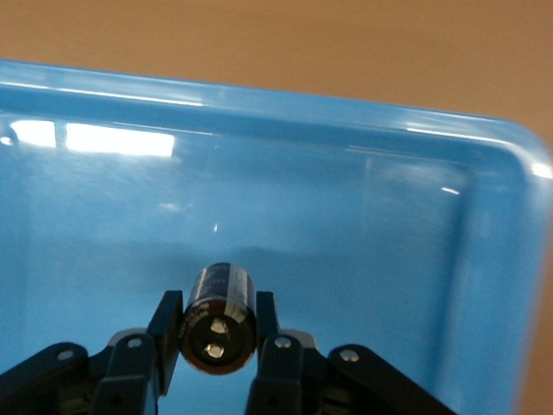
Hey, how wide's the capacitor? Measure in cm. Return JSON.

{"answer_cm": 2.5}

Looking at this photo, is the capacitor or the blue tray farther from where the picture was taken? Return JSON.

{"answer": "blue tray"}

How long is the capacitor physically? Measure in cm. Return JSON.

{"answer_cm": 4.4}

